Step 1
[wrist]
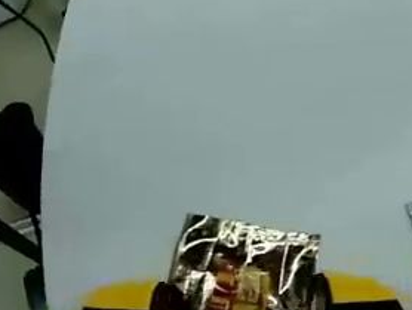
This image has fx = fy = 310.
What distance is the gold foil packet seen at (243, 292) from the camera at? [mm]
122mm from the camera.
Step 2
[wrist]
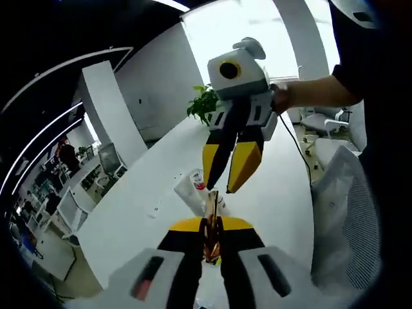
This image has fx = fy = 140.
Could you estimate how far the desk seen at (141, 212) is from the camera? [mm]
Approximately 535mm.
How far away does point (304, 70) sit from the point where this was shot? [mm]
Estimated at 1498mm.
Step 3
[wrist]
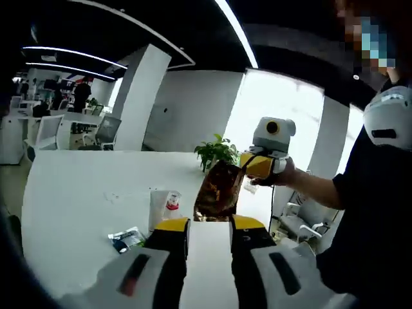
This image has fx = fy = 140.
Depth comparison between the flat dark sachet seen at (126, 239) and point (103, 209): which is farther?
It's point (103, 209).
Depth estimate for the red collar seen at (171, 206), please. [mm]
Roughly 383mm.
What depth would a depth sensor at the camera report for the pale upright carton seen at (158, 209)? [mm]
340mm from the camera.
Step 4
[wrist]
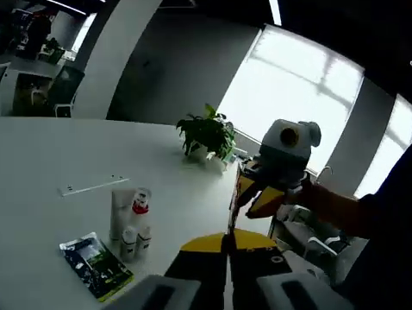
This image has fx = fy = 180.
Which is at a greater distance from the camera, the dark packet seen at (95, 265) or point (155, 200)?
I'd go with point (155, 200).
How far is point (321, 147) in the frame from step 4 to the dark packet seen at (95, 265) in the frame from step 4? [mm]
It's about 2619mm.
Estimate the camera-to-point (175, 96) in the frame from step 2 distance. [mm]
Estimated at 2682mm.
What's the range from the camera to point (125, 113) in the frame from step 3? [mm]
The depth is 2321mm.
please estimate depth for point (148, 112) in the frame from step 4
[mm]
3160mm.
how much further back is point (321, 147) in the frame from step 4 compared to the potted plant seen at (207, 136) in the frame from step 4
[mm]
Something like 1027mm.
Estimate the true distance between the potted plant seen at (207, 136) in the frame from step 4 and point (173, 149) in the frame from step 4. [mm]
I get 255mm.
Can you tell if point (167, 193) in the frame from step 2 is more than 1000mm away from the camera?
no
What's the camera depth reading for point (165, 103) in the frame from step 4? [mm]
3002mm.
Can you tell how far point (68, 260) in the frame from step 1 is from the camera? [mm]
Estimated at 140mm.
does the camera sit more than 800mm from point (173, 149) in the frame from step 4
yes
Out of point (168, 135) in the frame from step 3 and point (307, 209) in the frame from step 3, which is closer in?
Point (307, 209) in the frame from step 3 is nearer the lens.
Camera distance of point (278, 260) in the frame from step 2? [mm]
Estimated at 46mm.
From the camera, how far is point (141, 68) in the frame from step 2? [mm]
The camera is 2460mm from point (141, 68) in the frame from step 2.
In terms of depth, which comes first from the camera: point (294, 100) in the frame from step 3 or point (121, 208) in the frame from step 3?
Point (121, 208) in the frame from step 3, it seems.
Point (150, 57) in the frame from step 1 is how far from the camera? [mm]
I'd say 221mm.
